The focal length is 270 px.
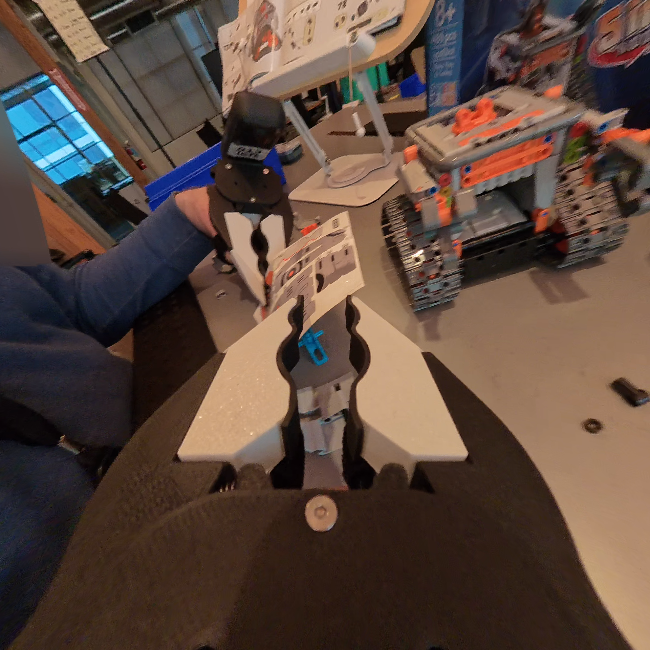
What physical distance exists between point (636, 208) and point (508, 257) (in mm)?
84

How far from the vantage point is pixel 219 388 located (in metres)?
0.079

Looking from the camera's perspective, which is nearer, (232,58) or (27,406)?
(27,406)

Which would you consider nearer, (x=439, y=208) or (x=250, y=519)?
(x=250, y=519)

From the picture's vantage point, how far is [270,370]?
0.086 m

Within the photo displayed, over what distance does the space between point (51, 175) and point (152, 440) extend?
6977mm

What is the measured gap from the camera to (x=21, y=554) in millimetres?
163

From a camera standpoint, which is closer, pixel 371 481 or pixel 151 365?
pixel 371 481

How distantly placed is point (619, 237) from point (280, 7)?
500 mm

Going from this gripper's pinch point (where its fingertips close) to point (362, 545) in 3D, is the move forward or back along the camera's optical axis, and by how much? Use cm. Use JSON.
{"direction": "back", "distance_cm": 10.7}

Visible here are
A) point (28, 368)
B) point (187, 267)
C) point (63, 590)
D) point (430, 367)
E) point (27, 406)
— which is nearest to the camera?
point (63, 590)

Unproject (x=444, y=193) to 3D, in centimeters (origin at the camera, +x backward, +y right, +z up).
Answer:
(-19.2, 8.4, 9.2)

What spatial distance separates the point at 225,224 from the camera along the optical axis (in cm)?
28.2

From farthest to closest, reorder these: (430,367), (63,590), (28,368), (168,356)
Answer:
1. (168,356)
2. (28,368)
3. (430,367)
4. (63,590)

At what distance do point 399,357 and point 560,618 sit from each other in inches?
2.43

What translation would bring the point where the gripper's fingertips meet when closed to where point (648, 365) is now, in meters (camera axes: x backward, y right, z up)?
(-0.013, 0.196, -0.039)

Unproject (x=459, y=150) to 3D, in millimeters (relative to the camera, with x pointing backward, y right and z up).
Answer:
(-183, 90, 117)

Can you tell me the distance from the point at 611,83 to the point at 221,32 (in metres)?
0.578

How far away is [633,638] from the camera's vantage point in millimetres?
109

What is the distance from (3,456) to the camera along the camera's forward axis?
0.578ft

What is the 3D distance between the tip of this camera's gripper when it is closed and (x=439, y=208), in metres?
0.108

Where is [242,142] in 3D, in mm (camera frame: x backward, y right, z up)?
(-260, -78, 175)

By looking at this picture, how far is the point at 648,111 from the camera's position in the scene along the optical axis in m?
0.220

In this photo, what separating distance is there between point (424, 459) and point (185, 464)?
5.4cm

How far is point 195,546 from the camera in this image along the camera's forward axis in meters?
0.045

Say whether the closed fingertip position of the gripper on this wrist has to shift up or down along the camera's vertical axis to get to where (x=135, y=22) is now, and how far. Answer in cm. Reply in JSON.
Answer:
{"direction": "up", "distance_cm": 547.4}

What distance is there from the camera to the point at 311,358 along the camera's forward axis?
0.263 metres
